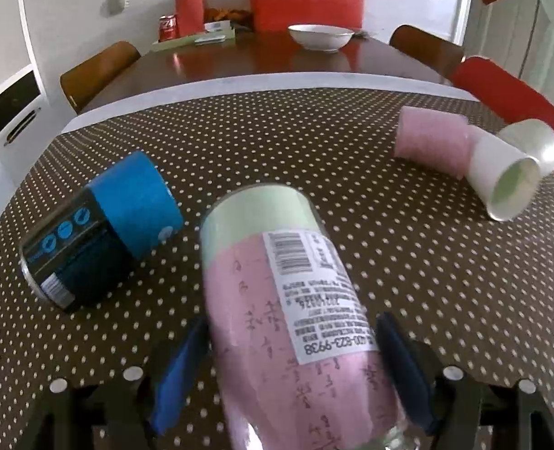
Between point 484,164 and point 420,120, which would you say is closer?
point 484,164

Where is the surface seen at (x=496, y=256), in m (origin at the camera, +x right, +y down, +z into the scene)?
(0.189, 0.024, 0.187)

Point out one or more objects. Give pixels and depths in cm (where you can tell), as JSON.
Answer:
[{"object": "blue-and-black can", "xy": [103, 231], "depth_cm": 14.6}, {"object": "pink glass cup", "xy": [293, 327]}]

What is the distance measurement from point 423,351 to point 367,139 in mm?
266

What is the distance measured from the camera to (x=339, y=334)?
0.086m

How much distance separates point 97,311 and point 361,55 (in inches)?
28.91

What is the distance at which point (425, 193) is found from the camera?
236mm

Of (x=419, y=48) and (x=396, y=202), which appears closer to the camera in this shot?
(x=396, y=202)

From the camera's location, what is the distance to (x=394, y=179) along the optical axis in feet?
0.818

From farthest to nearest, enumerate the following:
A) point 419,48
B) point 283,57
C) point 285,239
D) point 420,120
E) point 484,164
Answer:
1. point 419,48
2. point 283,57
3. point 420,120
4. point 484,164
5. point 285,239

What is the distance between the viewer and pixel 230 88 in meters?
0.410

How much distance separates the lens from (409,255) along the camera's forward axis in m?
0.191

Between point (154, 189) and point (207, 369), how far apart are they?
0.371ft

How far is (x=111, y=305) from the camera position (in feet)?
0.558

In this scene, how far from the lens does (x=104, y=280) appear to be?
159 mm

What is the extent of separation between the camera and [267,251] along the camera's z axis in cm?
10.8

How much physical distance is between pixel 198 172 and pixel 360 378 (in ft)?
0.769

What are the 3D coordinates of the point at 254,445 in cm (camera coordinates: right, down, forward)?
(-0.8, 7.0, 6.9)
